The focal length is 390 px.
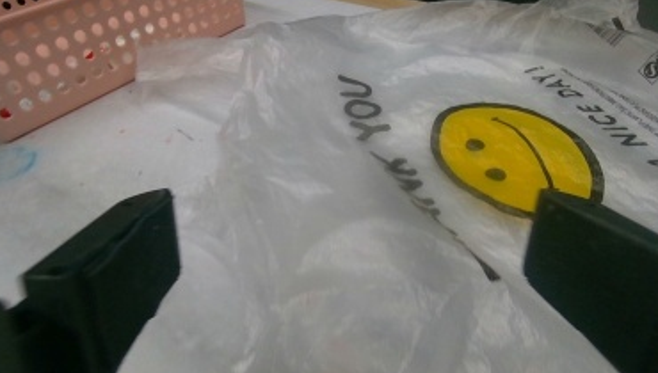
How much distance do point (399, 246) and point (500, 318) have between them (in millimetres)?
58

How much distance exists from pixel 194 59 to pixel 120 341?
0.344 metres

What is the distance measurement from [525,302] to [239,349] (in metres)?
0.133

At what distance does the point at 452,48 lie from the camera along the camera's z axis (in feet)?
1.170

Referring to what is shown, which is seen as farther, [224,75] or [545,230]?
[224,75]

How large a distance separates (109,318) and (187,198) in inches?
7.21

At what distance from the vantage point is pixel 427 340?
169mm

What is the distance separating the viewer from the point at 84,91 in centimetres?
32.0

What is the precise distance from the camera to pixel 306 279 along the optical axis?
19.3cm

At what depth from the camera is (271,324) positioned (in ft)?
0.581

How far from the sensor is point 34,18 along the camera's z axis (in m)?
0.270

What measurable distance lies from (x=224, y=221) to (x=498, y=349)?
0.154 meters

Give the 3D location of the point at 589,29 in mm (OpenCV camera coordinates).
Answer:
(225, -136, 339)

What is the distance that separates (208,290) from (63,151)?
18.2 centimetres

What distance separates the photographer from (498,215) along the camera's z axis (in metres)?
0.216

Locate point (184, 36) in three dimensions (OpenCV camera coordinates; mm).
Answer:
(-141, -146, 373)

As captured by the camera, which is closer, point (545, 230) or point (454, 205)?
point (545, 230)

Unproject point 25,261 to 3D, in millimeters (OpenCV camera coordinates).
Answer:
(-168, 42, 208)

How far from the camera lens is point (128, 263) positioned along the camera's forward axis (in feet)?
0.228

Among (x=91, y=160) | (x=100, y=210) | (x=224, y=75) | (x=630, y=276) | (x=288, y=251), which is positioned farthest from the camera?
(x=224, y=75)

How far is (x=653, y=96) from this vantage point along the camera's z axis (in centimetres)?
29.0

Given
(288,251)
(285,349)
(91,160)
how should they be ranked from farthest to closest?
(91,160) > (288,251) > (285,349)

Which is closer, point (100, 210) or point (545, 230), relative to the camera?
point (545, 230)
